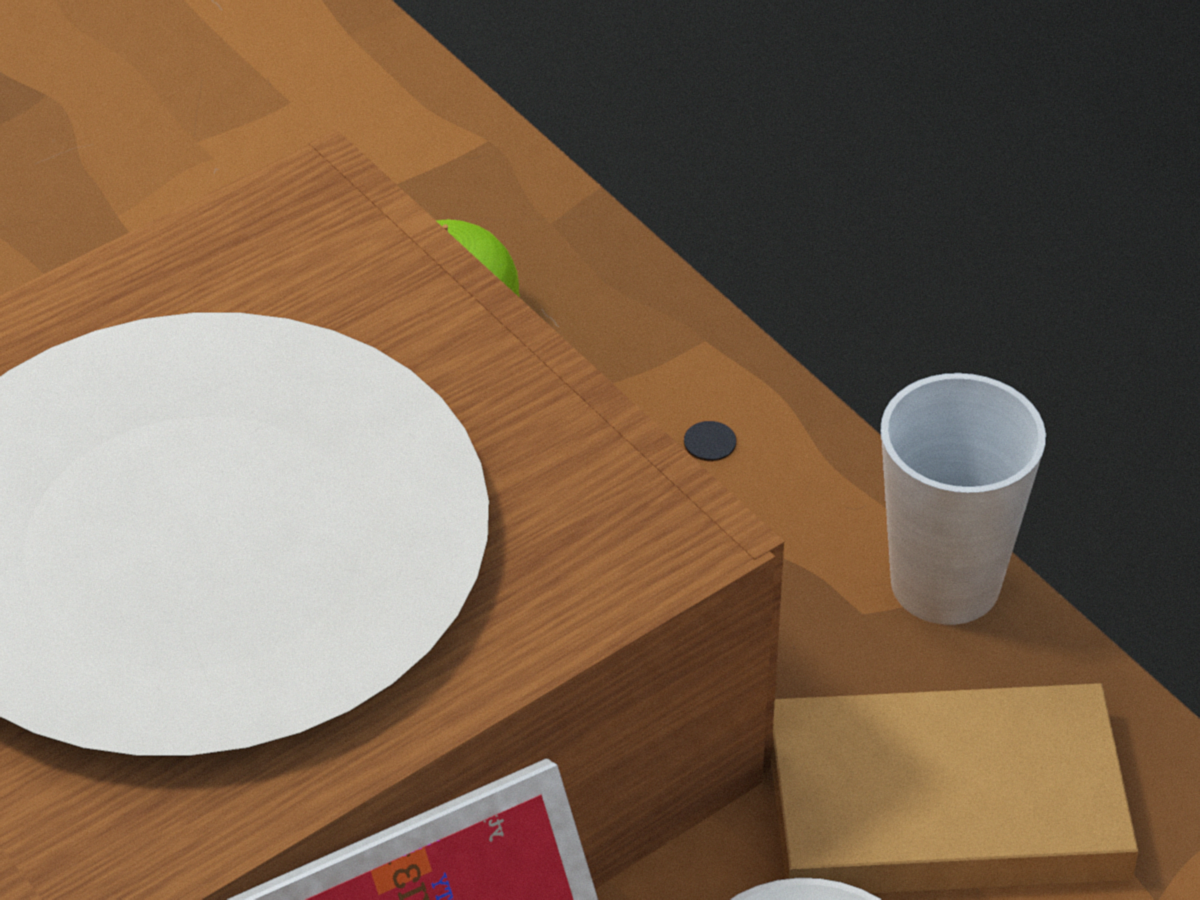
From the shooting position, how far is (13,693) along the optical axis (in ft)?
4.00

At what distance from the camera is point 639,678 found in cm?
127.5

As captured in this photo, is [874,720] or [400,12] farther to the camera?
[400,12]

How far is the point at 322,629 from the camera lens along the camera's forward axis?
1.25 meters

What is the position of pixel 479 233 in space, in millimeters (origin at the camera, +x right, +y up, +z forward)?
(-58, 105, 1548)

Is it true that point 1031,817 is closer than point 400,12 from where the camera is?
Yes

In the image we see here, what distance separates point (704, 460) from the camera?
5.003ft

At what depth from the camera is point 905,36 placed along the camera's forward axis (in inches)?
72.38

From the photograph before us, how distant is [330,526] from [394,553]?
33mm

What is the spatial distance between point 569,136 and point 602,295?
65.3 cm

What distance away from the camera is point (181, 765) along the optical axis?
1.21 meters

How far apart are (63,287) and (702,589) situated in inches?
12.79

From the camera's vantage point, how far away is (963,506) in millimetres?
1383

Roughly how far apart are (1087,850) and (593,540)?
251 millimetres

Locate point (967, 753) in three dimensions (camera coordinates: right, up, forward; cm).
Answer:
(15.8, -13.1, 137.7)

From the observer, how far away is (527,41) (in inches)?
87.70

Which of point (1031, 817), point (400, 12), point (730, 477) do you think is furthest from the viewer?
point (400, 12)
